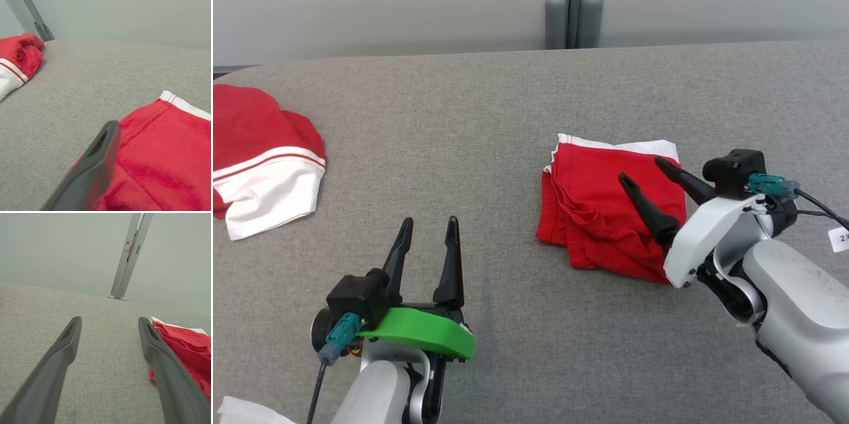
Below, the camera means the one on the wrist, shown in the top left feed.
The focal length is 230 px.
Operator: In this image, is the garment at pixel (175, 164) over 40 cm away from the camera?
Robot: No
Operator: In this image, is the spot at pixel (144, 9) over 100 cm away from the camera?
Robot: No
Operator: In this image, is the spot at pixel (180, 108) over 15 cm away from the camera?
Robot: Yes
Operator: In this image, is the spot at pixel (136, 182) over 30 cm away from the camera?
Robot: No
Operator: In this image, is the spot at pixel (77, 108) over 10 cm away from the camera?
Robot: Yes
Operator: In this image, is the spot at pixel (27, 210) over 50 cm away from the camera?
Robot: No
